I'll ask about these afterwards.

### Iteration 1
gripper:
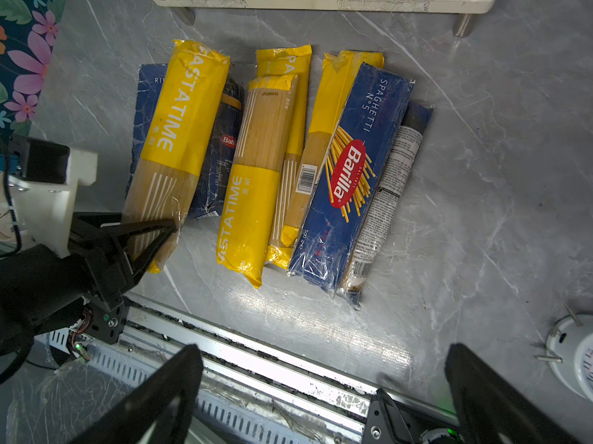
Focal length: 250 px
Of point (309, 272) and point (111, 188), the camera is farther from point (111, 188).
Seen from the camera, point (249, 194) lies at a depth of 35.2 centimetres.
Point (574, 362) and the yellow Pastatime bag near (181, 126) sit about 50.2 centimetres from each other.

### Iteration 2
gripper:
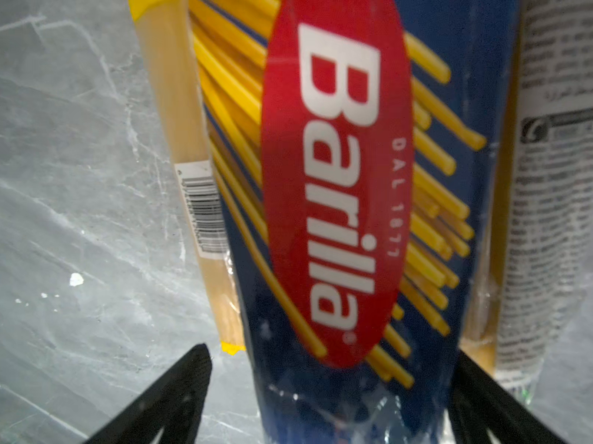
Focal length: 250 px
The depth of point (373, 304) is 5.9 centimetres.
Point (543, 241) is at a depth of 7.0 centimetres.

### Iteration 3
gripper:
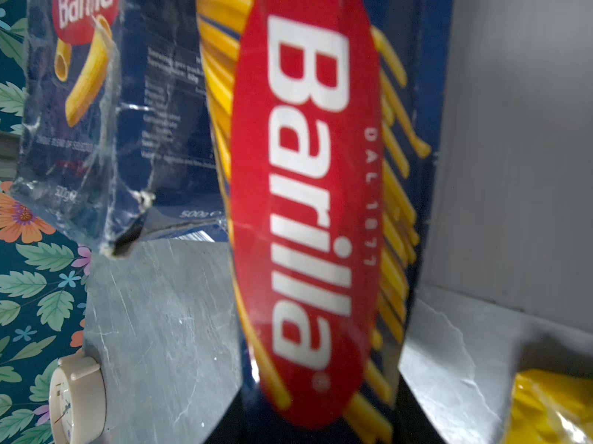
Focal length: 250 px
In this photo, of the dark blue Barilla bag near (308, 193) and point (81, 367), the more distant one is point (81, 367).
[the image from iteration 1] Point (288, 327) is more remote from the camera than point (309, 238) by 7.9 centimetres.
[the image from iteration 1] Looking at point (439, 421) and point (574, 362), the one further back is point (439, 421).
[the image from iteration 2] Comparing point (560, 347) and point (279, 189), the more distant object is point (560, 347).
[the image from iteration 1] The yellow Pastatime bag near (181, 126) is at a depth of 31.4 centimetres.
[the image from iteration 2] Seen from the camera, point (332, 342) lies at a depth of 6.3 centimetres.
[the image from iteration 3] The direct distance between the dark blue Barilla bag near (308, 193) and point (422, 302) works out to 13.9 centimetres.
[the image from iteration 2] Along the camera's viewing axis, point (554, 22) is 5.5 centimetres out.
